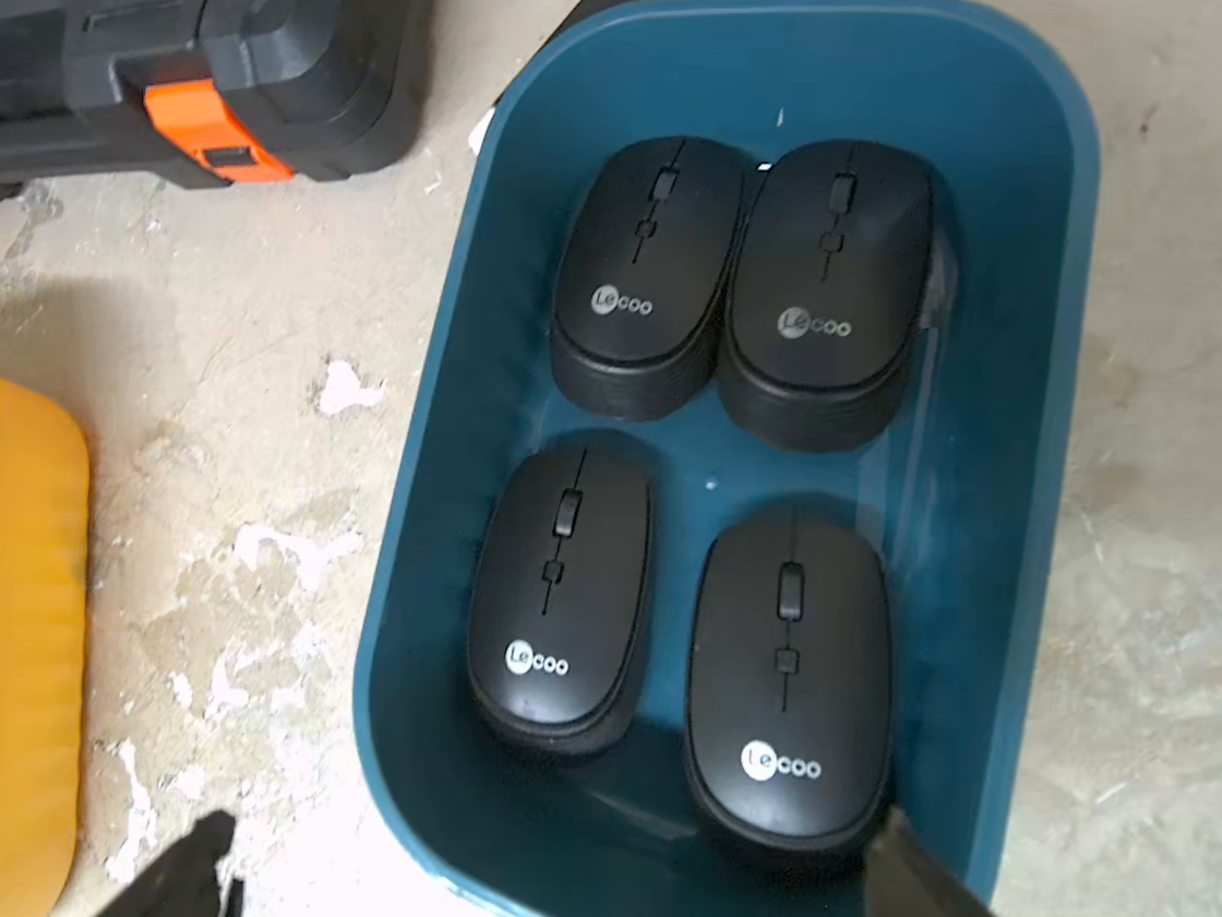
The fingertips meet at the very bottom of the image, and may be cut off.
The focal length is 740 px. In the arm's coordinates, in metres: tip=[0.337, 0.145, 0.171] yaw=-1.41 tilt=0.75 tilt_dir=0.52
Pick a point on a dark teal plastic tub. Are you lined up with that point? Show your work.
Dark teal plastic tub: at (578, 852)
Spot straight below the gripper: (679, 745)
Offset right in the image: about -0.031 m
Offset up in the image: about -0.029 m
Image right, in the arm's axes = (cos(yaw), sin(yaw)) = (cos(-1.41), sin(-1.41)) = (0.160, -0.987)
Image up, in the arm's axes = (-sin(yaw), cos(yaw)) = (0.987, 0.160)
Move = offset right * image right + offset up * image up = -0.031 * (0.160, -0.987) + (-0.029) * (0.987, 0.160) = (-0.034, 0.026) m
Goal = tip + move = (0.337, 0.145) + (-0.034, 0.026) = (0.303, 0.171) m
Length of the move = sqrt((-0.034)^2 + 0.026^2) = 0.043 m
Lined up (within 0.02 m)? 0.043 >= 0.02, so no
